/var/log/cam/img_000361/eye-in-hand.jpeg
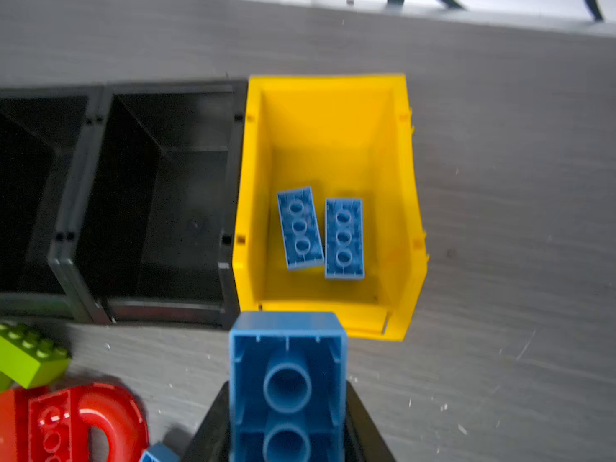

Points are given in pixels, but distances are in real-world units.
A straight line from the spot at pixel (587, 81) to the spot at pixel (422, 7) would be 19.7 centimetres long.
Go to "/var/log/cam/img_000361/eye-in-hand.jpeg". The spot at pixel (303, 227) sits 24.2 centimetres from the camera.
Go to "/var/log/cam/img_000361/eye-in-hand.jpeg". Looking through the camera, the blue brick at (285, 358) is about 7.8 centimetres away.
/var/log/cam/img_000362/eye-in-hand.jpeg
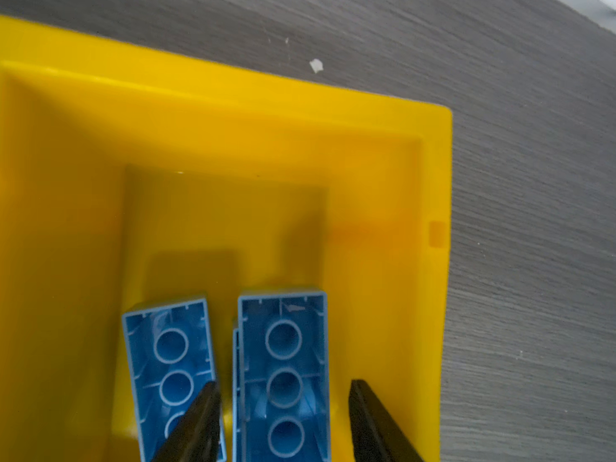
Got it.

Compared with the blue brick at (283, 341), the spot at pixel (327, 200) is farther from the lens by 5.0 centimetres.
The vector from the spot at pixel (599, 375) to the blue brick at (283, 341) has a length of 24.9 centimetres.
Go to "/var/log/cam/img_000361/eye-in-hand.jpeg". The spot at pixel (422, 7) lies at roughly 37.1 centimetres from the camera.
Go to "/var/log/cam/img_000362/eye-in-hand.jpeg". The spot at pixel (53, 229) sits 7.4 centimetres from the camera.
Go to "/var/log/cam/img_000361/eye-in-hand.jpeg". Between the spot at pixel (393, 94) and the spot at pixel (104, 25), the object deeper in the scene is the spot at pixel (104, 25).
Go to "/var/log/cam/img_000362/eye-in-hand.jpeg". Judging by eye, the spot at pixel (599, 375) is 21.4 centimetres from the camera.
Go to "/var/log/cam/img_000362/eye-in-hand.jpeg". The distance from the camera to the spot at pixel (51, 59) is 5.7 centimetres.
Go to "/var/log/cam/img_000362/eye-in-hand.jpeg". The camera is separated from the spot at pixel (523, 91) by 20.1 centimetres.
